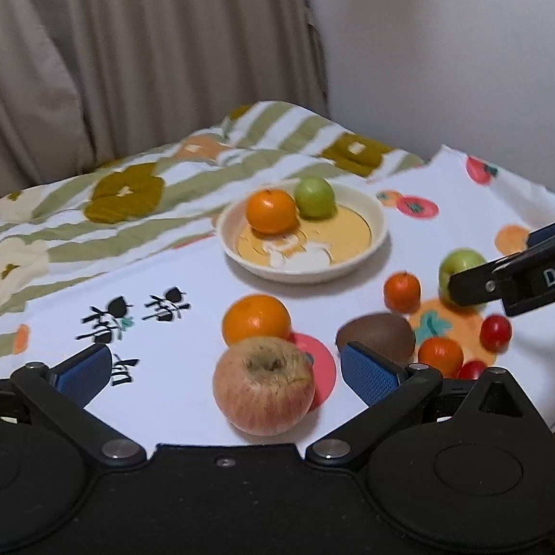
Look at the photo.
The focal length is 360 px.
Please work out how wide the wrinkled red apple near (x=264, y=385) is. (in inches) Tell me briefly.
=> Around 2.6 in across.
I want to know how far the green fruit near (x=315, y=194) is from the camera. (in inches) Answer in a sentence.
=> It's 16.7 in away.
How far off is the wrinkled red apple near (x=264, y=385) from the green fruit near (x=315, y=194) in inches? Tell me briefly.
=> Best guess: 11.0 in.
